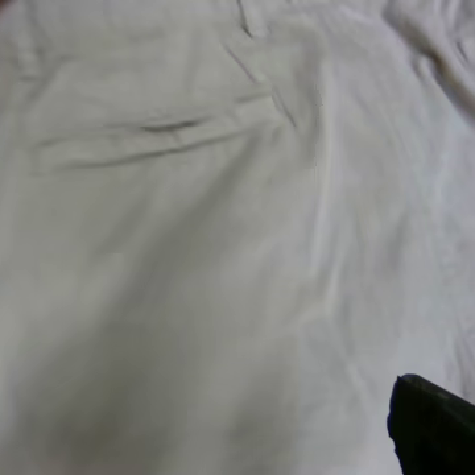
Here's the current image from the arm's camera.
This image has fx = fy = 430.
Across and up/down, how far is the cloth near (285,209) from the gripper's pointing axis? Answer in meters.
right: 0.056, then down: 0.022

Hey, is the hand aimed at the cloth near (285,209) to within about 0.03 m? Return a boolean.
false

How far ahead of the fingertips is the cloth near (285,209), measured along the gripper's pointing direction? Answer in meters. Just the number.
0.160

